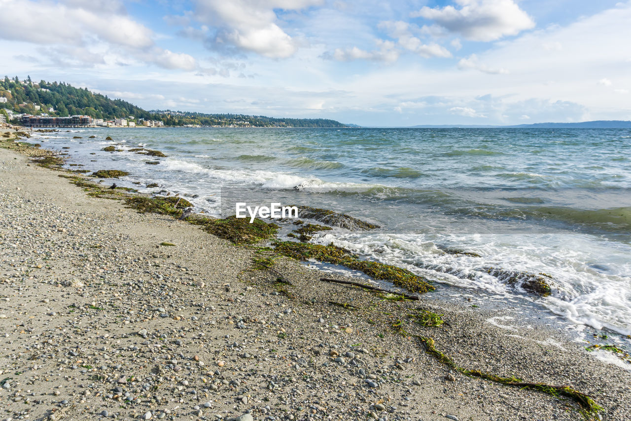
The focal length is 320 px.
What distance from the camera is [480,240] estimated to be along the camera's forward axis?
33.7 feet

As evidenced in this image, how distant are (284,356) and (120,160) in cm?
3240

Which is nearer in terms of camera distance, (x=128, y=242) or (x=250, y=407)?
(x=250, y=407)

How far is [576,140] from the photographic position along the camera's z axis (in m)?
55.6

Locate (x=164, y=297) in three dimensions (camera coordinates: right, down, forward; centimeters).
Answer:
(-282, 162, 605)

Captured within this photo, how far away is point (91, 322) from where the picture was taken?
502cm

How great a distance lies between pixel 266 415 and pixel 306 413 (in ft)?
1.47

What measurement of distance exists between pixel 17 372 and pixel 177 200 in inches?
433

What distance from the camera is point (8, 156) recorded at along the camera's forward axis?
86.0 feet

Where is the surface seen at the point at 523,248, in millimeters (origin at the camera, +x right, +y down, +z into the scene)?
(6118, 1129, 9484)

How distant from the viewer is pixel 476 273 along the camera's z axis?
25.7 ft

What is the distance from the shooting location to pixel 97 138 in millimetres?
64688

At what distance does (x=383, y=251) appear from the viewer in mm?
9383

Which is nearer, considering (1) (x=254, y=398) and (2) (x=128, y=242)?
(1) (x=254, y=398)

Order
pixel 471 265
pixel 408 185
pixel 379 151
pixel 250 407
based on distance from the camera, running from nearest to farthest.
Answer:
pixel 250 407 → pixel 471 265 → pixel 408 185 → pixel 379 151

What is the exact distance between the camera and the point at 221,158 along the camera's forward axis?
116 feet

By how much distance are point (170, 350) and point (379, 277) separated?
4.77m

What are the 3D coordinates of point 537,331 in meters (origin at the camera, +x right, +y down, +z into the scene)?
(3.89, 2.13, 5.66)

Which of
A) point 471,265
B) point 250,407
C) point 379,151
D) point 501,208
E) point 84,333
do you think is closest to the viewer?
point 250,407

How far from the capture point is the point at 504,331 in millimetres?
5656

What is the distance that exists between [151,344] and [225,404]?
1611 millimetres

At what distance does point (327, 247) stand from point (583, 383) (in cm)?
620
